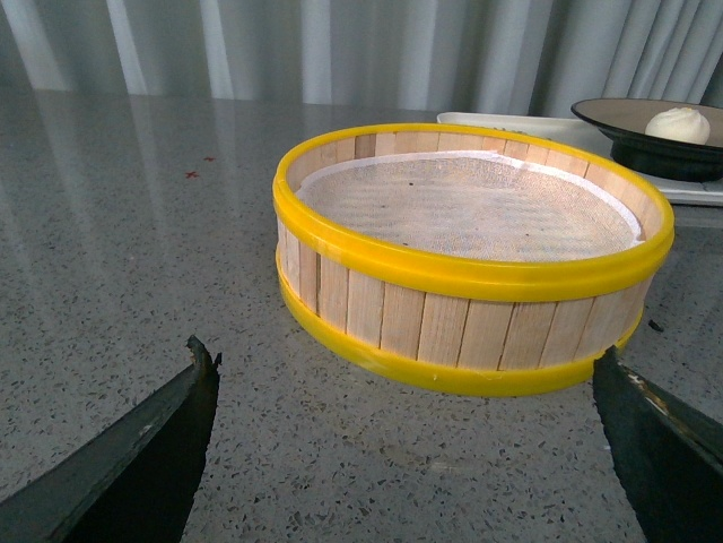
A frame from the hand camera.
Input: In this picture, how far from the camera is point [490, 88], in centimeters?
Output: 71.2 centimeters or so.
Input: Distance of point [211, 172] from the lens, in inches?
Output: Roughly 16.9 inches from the viewpoint.
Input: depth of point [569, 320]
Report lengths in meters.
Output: Point [569, 320] sits about 0.187 meters away.
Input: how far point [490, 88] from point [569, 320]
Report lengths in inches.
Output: ~24.6 inches
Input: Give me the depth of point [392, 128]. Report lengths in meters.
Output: The depth is 0.345 meters.
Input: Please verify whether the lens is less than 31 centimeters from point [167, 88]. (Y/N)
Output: N
